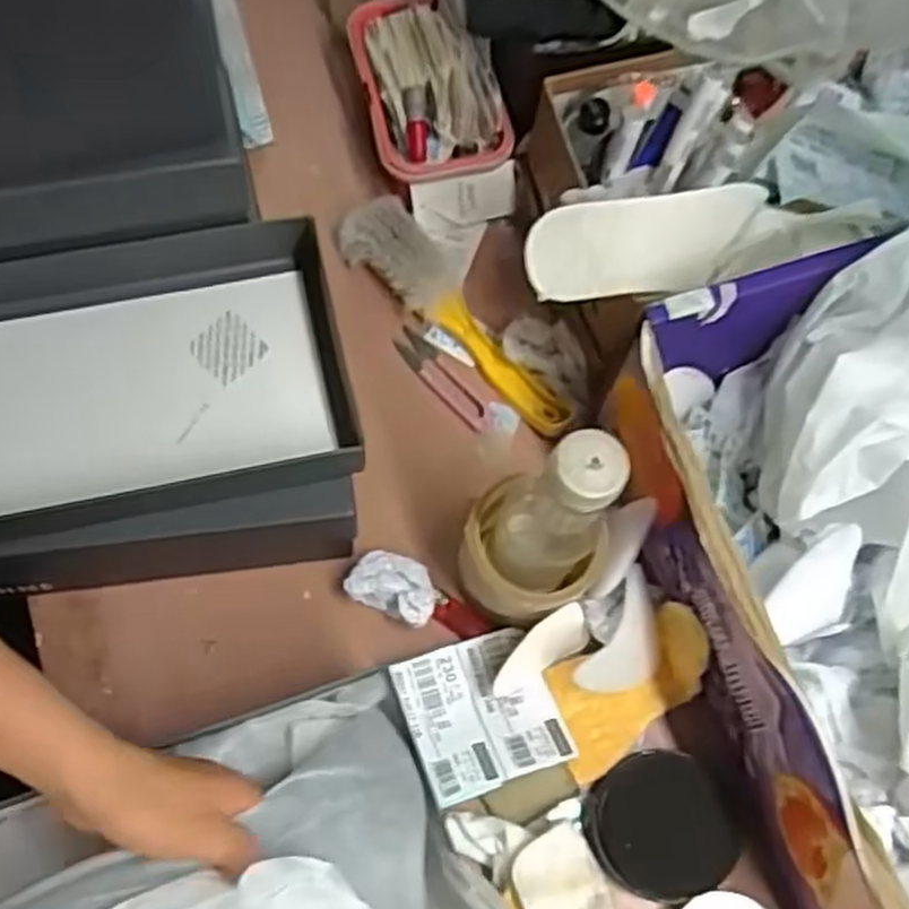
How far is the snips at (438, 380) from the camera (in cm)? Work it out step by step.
Opposite edges: (400, 328), (487, 415)
Physical size ≈ 9.4 cm
Apparent size = √((487 − 400)² + (415 − 328)²) = 123 px
Focal length ≈ 900 px
Depth = focal length × physical size / apparent size = 900 × 9.4 / 123 = 68.8 cm
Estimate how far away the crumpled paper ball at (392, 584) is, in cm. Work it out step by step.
Opposite edges: (350, 565), (439, 605)
Physical size ≈ 6.7 cm
Apparent size = √((439 − 350)² + (605 − 565)²) = 98 px
Depth = focal length × physical size / apparent size = 900 × 6.7 / 98 = 61.5 cm
